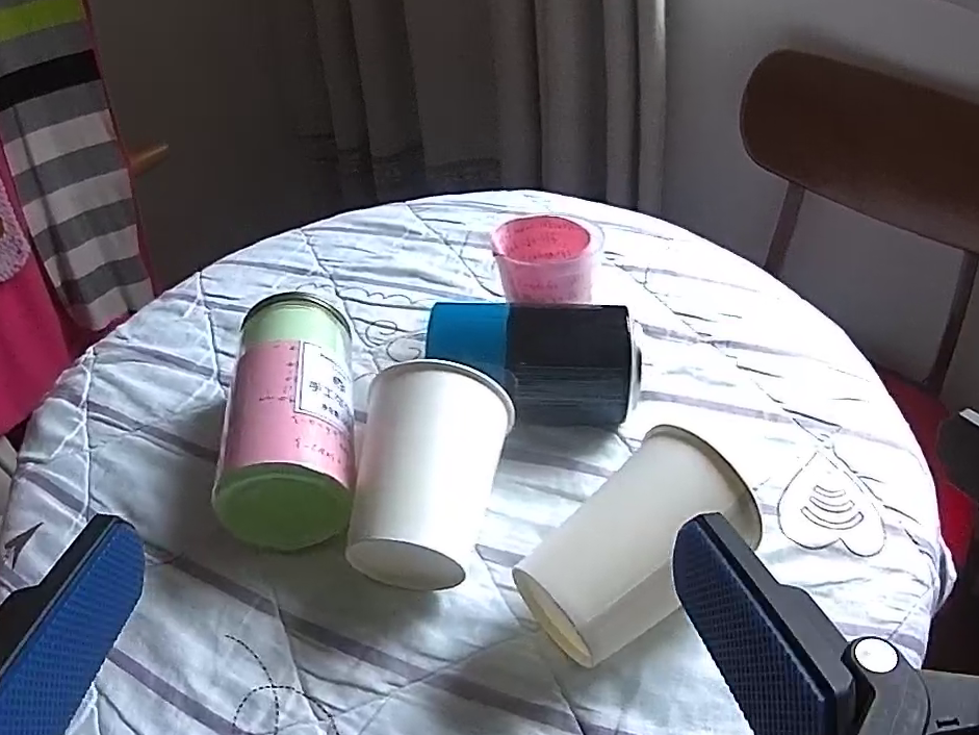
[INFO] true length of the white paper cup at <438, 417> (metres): 0.102
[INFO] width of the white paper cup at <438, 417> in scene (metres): 0.059
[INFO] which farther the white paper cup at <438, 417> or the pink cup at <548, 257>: pink cup
